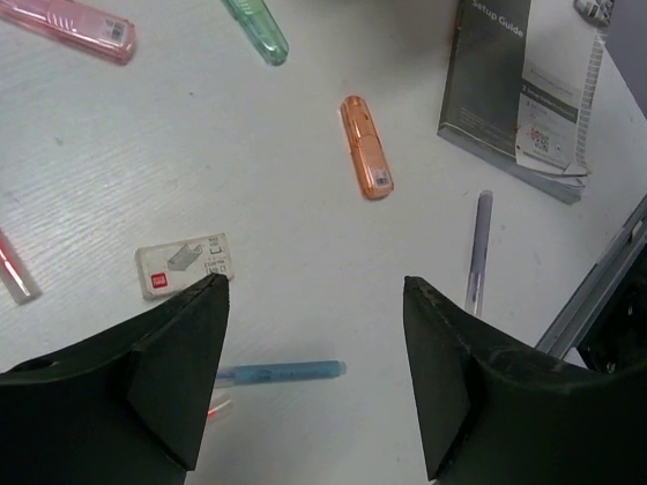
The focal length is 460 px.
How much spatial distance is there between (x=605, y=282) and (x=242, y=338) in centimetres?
39.6

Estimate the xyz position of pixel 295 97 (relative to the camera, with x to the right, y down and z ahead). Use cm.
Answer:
(-2.2, -11.3, 35.3)

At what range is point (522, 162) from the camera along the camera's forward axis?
17.14 inches

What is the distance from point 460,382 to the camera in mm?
82

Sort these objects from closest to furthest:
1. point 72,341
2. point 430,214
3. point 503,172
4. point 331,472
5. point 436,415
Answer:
point 436,415 → point 72,341 → point 331,472 → point 430,214 → point 503,172

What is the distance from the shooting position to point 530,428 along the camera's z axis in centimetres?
5.4

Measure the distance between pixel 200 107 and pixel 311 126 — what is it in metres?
0.086

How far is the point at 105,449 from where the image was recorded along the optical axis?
2.85 inches

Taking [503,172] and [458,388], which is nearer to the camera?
[458,388]

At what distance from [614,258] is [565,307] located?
10.4cm

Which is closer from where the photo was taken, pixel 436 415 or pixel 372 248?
pixel 436 415

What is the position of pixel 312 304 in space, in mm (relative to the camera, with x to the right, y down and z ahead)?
(-8, 45, 330)

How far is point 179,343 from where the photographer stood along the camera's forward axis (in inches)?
4.12

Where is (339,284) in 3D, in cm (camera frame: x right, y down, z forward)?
(1.2, 3.2, 34.2)

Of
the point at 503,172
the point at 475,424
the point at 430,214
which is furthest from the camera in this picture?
the point at 503,172

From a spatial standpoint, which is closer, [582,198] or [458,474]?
[458,474]

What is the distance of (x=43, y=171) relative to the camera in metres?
0.268

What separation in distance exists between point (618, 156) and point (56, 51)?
0.585 metres

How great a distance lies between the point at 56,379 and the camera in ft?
0.208

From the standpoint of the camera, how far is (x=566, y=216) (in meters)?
0.475

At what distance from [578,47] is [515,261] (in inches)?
10.63

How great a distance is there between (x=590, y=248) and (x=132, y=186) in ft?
1.502

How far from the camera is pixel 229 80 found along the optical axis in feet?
1.085
